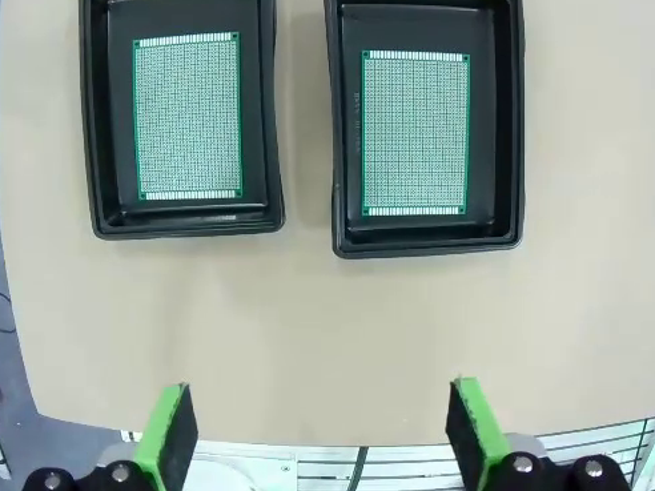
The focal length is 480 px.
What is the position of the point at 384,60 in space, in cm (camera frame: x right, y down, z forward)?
(4.0, -13.0, 31.9)

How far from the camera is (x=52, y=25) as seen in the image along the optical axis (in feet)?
0.98

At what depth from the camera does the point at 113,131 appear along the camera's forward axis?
0.32m

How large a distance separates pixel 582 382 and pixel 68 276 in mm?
478

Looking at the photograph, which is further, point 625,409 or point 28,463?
point 28,463

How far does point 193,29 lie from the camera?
0.31 m

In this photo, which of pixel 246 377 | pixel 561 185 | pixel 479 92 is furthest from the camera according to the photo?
pixel 246 377

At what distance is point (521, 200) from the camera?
319 mm

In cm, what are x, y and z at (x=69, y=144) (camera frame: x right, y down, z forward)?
(-19.8, -7.8, 32.8)

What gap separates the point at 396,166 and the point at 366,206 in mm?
36

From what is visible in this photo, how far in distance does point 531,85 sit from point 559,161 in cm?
6.5

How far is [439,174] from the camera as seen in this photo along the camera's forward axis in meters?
0.34

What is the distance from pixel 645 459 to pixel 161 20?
88.1cm

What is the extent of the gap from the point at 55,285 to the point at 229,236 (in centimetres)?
16.2

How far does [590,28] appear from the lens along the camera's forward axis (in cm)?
31.7

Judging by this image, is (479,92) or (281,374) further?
(281,374)

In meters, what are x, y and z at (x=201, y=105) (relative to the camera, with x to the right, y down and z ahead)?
(-0.089, -0.099, 0.323)

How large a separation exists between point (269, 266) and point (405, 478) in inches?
16.46

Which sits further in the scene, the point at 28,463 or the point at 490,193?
the point at 28,463

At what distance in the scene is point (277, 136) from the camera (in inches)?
13.18

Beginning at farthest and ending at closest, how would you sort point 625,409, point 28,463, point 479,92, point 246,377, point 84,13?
point 28,463 > point 625,409 > point 246,377 > point 479,92 > point 84,13

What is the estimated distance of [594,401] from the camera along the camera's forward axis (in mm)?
416

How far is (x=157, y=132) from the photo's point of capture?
0.33 metres
